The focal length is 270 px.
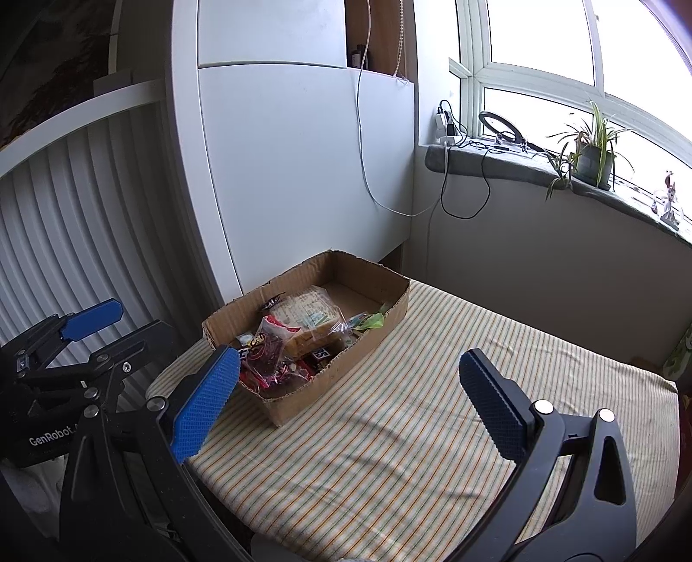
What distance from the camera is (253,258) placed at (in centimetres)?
42.2

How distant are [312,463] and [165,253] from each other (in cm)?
41.4

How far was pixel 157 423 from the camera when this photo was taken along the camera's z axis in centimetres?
5.6

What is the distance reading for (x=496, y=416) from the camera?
0.07 meters

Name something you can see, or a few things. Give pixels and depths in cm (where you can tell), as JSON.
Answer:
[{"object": "ring light", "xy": [502, 128]}, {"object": "potted plant", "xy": [595, 158]}, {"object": "white cabinet", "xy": [303, 173], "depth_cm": 44.7}]

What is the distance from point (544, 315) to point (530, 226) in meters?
0.29

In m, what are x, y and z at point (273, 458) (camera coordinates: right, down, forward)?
(-0.078, 0.193, 0.220)

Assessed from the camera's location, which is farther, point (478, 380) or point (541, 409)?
point (478, 380)

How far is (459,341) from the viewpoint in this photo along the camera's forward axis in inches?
13.74

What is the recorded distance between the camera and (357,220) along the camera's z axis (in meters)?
0.63

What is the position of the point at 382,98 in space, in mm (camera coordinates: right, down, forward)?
(84, -418, 537)

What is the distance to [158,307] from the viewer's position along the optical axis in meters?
0.42

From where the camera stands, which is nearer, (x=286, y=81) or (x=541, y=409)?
(x=541, y=409)

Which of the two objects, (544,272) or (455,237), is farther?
(455,237)

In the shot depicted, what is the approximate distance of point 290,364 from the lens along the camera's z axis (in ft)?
0.98

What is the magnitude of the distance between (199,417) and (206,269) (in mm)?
335

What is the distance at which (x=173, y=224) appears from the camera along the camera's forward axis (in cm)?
39.2

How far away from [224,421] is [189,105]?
38.7cm
